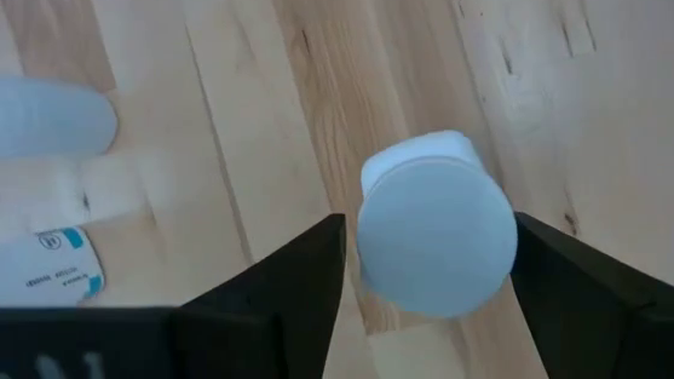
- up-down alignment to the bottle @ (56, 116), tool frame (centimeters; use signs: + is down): -2
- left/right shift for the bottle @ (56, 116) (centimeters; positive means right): -15
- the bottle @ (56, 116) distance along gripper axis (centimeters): 6
